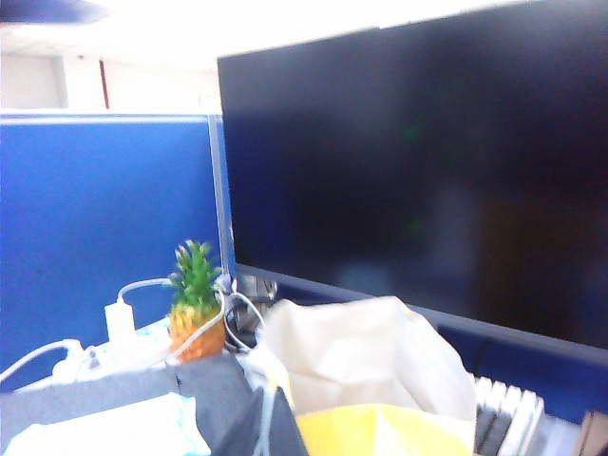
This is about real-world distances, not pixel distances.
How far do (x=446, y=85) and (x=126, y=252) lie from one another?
67.0 centimetres

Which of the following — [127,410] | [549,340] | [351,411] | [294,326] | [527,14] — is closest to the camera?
[351,411]

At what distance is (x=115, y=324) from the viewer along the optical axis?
0.808 m

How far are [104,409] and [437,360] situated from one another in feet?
1.834

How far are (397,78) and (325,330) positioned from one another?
31.9cm

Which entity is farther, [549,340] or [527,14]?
[549,340]

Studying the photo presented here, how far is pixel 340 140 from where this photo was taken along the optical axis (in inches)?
22.63

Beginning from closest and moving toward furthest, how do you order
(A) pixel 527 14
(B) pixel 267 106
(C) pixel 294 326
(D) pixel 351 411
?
(D) pixel 351 411, (C) pixel 294 326, (A) pixel 527 14, (B) pixel 267 106

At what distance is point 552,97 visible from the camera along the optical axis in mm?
415

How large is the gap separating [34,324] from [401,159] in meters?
0.675

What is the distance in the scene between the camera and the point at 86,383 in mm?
685

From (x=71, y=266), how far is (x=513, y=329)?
0.722m

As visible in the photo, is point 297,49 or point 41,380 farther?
point 41,380

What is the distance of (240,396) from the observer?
65.5 centimetres

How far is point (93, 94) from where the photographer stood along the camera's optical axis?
4514 mm

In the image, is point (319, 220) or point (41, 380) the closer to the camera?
point (319, 220)

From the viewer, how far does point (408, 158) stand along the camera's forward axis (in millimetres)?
521

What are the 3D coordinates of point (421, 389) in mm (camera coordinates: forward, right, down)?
(282, 73, 106)

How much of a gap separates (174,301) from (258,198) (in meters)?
0.262

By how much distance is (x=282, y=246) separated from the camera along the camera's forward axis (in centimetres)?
69.7

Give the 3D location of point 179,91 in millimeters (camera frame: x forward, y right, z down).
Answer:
(4707, -1415, -1465)

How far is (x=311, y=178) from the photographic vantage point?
623 mm

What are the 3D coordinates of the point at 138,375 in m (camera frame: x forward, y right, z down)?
(0.714, -0.281, 0.245)
